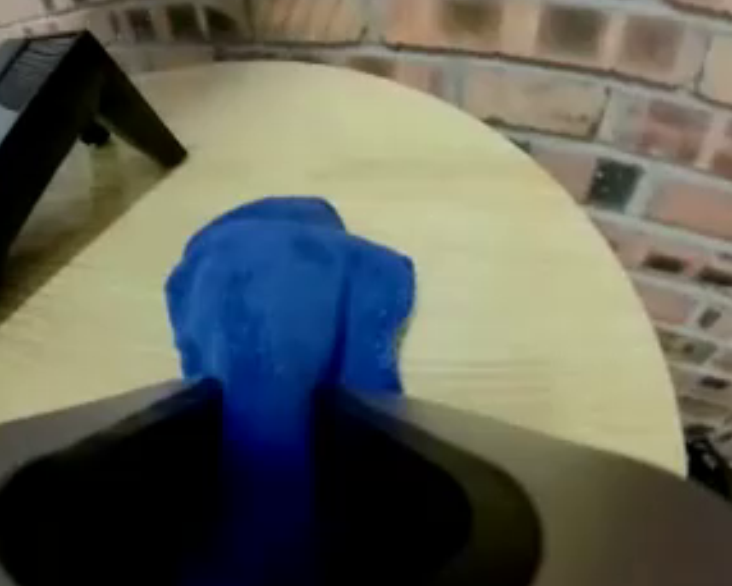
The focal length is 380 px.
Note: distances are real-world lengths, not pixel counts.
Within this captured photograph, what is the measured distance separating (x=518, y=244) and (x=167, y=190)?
19.0cm

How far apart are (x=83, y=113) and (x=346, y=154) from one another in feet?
0.483

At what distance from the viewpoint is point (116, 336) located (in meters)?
0.143

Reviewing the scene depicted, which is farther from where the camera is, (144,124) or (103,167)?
(103,167)

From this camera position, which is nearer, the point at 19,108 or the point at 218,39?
the point at 19,108

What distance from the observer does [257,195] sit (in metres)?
0.196

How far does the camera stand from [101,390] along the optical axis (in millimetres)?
130

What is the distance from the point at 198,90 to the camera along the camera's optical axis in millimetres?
286

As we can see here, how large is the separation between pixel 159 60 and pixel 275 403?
0.465 m

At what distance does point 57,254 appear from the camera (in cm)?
17.0

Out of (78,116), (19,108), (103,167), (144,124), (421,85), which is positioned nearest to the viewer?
(19,108)

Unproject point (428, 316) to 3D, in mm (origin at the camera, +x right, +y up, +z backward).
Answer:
(24, -9, -152)

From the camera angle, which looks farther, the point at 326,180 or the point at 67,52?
the point at 326,180

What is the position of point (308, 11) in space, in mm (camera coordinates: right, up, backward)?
(-40, 242, -275)

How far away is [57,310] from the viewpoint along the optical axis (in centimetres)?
14.9

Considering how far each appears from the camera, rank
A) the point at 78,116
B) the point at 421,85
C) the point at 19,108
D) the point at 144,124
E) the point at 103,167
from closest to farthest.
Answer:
the point at 19,108
the point at 78,116
the point at 144,124
the point at 103,167
the point at 421,85

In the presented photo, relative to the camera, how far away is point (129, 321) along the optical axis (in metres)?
0.148

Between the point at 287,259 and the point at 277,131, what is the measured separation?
0.156m

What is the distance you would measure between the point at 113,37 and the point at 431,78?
0.419m

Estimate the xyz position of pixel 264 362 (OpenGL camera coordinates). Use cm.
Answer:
(-2.8, -2.0, -10.8)

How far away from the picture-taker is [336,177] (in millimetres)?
203

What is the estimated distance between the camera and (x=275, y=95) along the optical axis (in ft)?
0.879

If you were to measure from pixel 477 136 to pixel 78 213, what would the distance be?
25.2 cm
